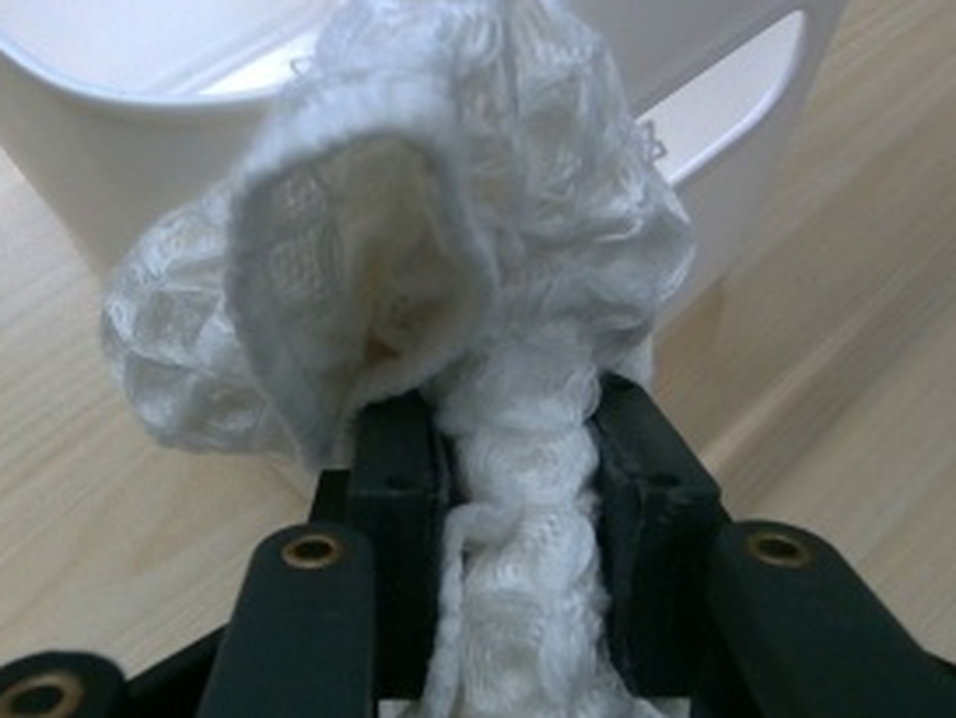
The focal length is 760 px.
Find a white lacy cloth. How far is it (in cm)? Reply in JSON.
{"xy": [435, 246], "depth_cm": 8.1}
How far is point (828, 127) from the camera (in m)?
0.288
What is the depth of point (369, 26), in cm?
8.4
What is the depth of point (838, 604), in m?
0.063
